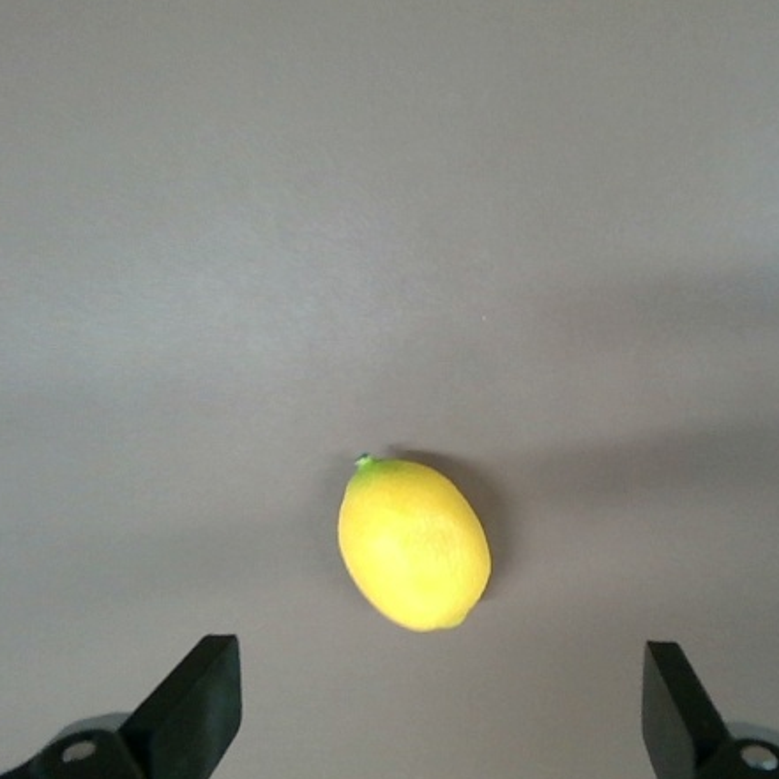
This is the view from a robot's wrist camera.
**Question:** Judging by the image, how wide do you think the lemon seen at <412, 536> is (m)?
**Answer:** 0.073 metres

